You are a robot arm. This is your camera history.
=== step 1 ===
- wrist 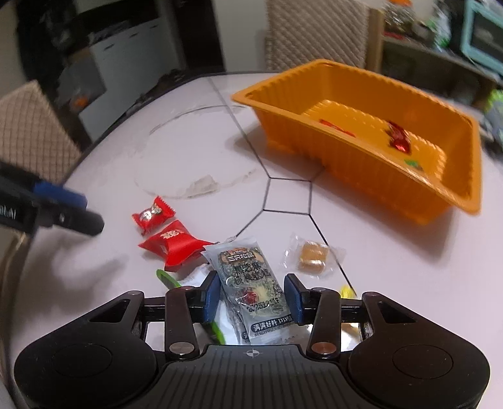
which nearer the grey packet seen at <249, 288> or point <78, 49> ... the grey packet seen at <249, 288>
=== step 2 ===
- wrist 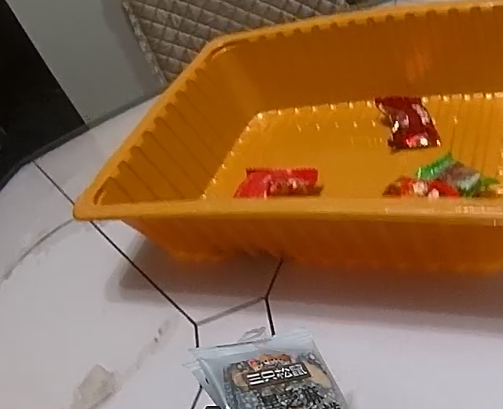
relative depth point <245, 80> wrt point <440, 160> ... 14.2 cm
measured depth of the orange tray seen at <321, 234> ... 28.3 cm
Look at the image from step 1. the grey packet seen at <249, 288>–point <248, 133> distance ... 24.1 cm
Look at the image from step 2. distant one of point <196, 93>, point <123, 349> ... point <196, 93>
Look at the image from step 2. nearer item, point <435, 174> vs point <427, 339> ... point <427, 339>
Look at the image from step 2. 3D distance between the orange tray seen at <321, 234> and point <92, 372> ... 16.7 cm
